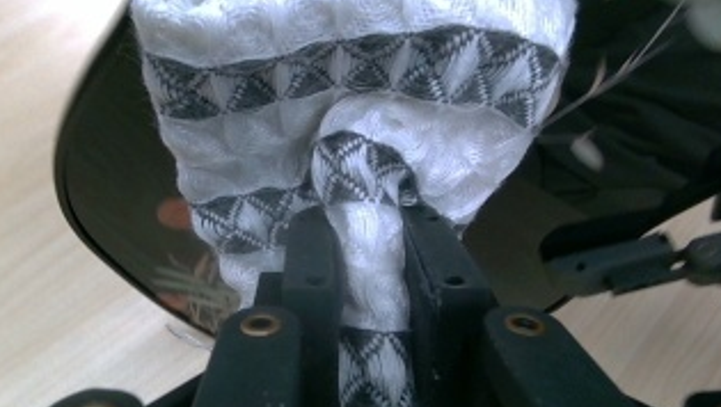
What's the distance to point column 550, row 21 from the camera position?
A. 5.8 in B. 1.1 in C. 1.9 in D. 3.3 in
D.
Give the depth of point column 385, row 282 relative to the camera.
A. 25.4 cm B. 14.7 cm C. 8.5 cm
C.
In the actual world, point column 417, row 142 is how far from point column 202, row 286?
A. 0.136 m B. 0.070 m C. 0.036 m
A.
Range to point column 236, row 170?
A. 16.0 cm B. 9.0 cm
B.
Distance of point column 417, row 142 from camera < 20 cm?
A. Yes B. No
A.
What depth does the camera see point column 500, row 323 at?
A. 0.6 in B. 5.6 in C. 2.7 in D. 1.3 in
C.
